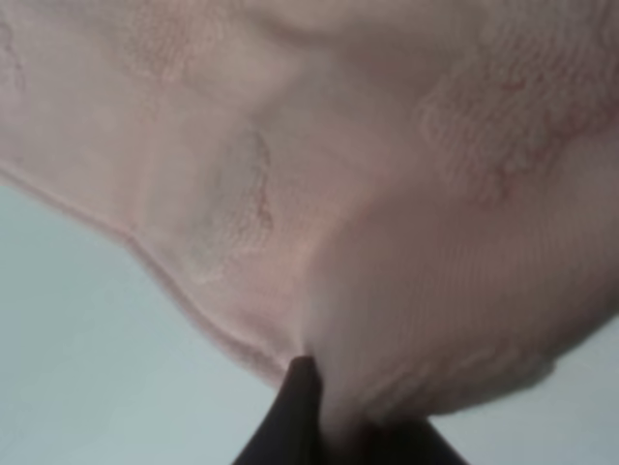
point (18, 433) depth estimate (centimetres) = 15.2
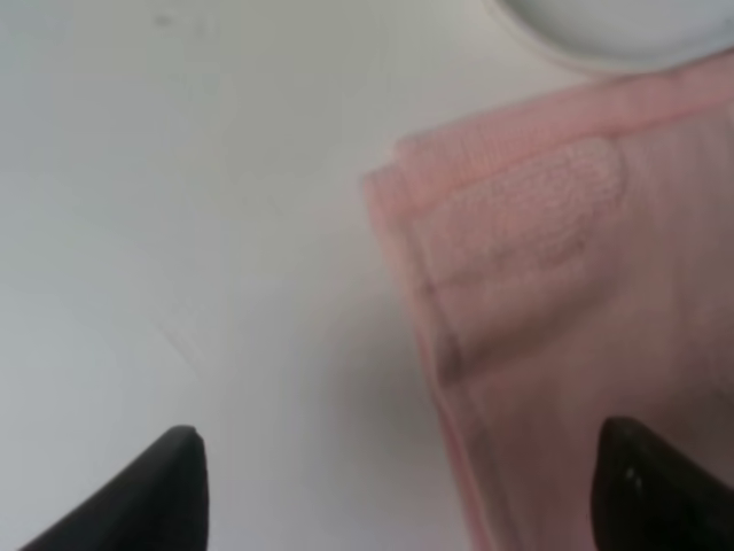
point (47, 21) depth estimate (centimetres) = 14.6
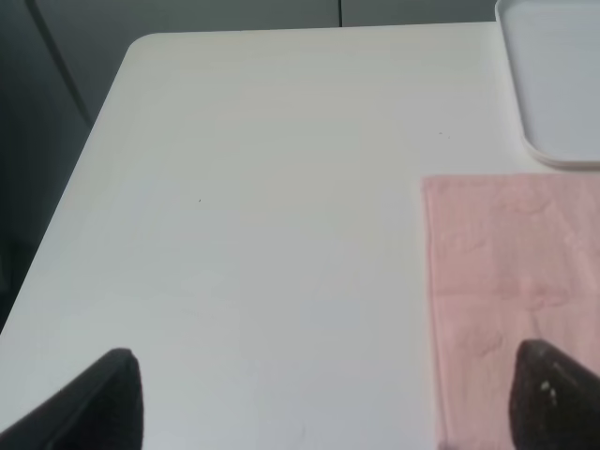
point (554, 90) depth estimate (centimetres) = 48.9
